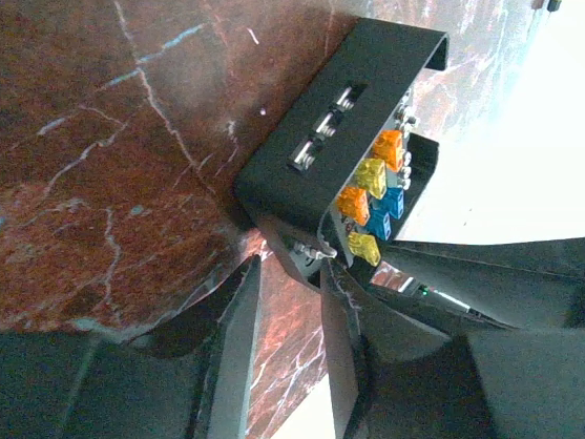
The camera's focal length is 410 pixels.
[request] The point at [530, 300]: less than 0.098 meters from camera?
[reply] no
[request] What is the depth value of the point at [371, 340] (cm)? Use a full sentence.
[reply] Along the camera's viewing axis, the point at [371, 340] is 7.5 centimeters out.
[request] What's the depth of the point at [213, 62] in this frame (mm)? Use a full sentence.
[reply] The camera sees the point at [213, 62] at a depth of 101 millimeters.
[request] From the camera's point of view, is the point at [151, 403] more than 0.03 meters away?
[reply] yes
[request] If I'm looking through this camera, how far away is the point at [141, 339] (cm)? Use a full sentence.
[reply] The distance from the camera to the point at [141, 339] is 7.8 centimeters.
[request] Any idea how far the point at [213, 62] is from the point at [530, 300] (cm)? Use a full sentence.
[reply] The Euclidean distance from the point at [213, 62] to the point at [530, 300] measures 12.6 centimeters.
